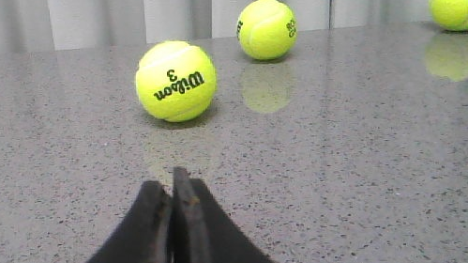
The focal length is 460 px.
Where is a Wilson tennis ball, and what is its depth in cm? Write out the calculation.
Location: (175, 81)
Opposite edges: (175, 40), (175, 122)
Size in pixels = 122 - 40 = 82 px
Actual size ≈ 6.9 cm
Distance from the camera = focal length · actual size / size in pixels = 460 · 6.9 / 82 = 38.7 cm
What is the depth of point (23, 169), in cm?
35.3
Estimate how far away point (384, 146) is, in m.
0.327
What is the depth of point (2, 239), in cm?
27.3
